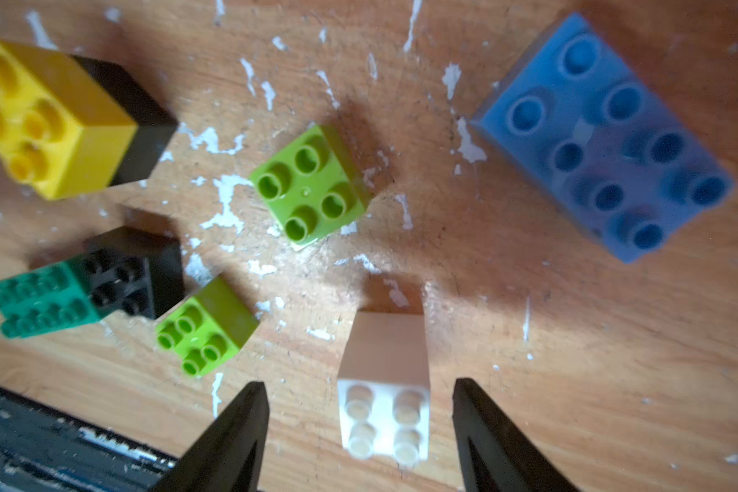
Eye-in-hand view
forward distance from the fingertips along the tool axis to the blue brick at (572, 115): 2 centimetres
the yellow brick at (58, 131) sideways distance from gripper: 9 centimetres to the left
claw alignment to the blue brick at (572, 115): 6 centimetres to the right / 8 centimetres up
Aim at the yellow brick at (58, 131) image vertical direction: up
